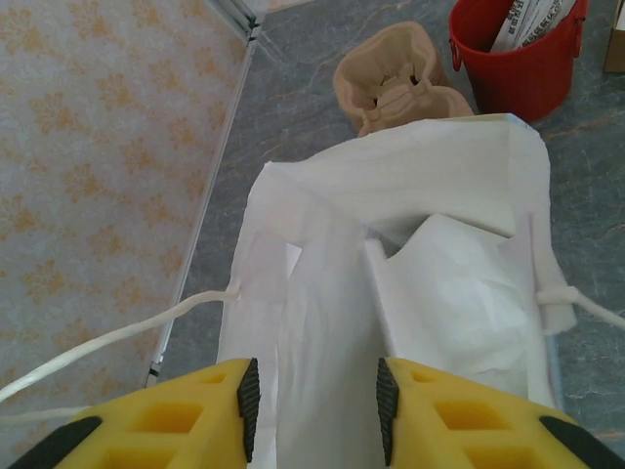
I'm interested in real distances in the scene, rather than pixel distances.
* **distance between the spot at (x=185, y=227) and the spot at (x=593, y=378):** 61.0 centimetres
* **the spot at (x=592, y=363) depth (from camera):** 31.3 centimetres
* **measured distance the spot at (x=592, y=363) to the spot at (x=406, y=113):** 26.5 centimetres
* **the spot at (x=30, y=177) camera distance:** 48.3 centimetres
* **true distance the spot at (x=30, y=177) to the spot at (x=579, y=39):** 61.5 centimetres
* **camera-to-spot at (x=593, y=378) distance:** 31.0 centimetres
* **the spot at (x=309, y=243) depth value:** 21.4 centimetres
* **the spot at (x=185, y=227) camera range:** 68.6 centimetres
